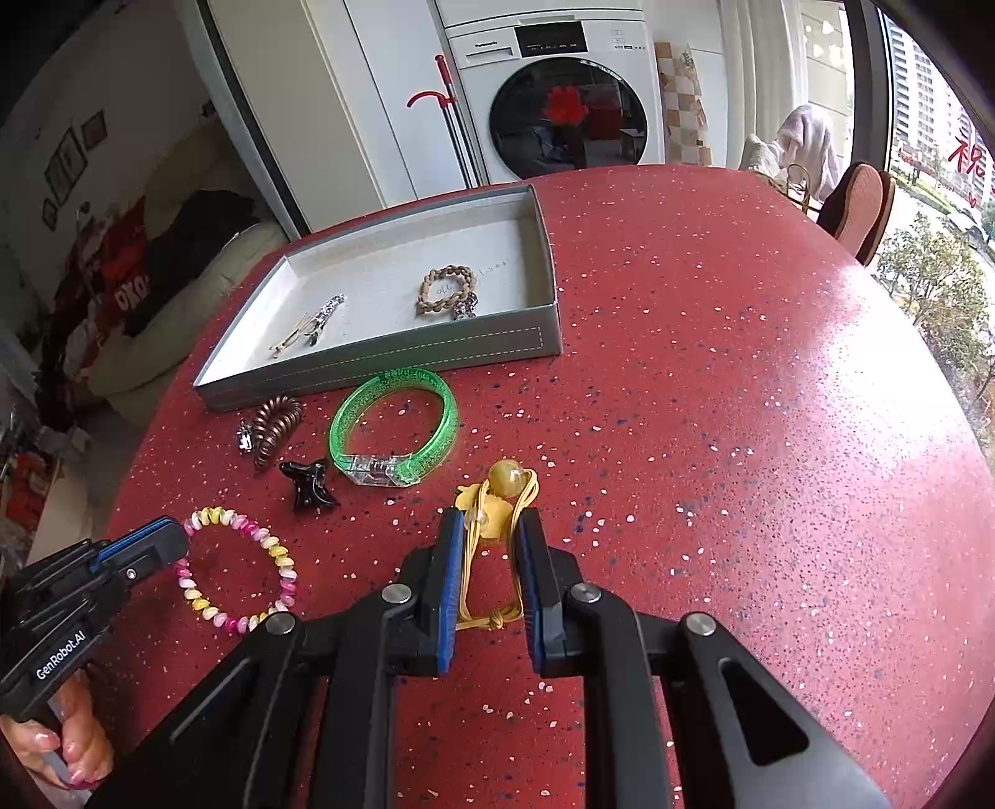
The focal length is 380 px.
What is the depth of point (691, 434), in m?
0.17
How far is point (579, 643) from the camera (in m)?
0.07
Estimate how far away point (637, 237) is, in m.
0.28
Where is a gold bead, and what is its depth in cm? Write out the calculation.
Pixel: (505, 478)
Edge pixels: (507, 458), (507, 498)
Size in the image = 498 - 458 = 40 px
Actual size ~ 1.4 cm
Distance from the camera = focal length * actual size / size in the image = 380 * 1.4 / 40 = 13.3 cm
